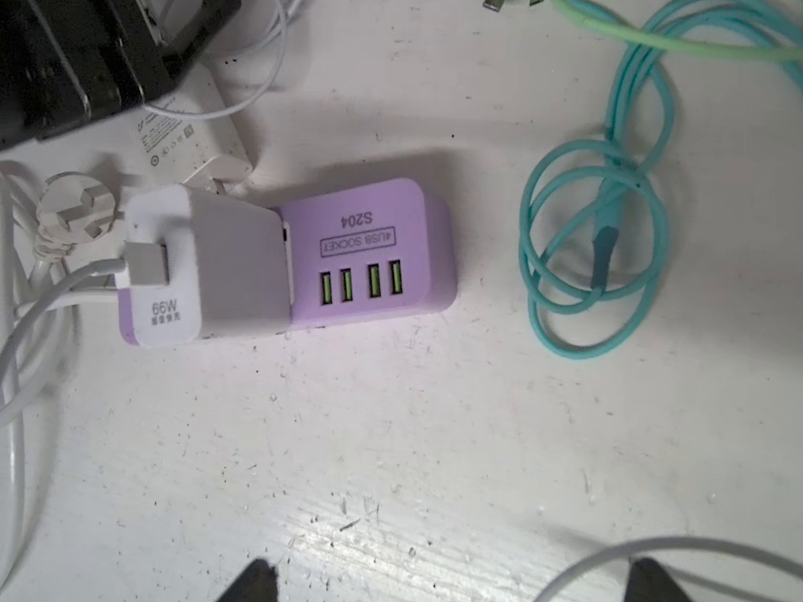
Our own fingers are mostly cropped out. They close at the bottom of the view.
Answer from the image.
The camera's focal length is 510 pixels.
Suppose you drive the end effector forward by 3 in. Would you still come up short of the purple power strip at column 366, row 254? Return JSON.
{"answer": true}

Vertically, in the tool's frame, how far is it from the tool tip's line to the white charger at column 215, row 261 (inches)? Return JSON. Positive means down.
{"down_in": -0.7}

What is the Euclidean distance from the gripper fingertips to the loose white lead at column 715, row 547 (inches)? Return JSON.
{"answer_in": 5.5}

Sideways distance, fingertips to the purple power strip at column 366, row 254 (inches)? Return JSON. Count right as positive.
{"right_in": -1.3}

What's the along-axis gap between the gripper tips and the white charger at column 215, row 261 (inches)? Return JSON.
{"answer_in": 4.0}

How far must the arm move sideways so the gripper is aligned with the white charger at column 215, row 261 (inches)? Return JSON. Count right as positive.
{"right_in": -3.1}

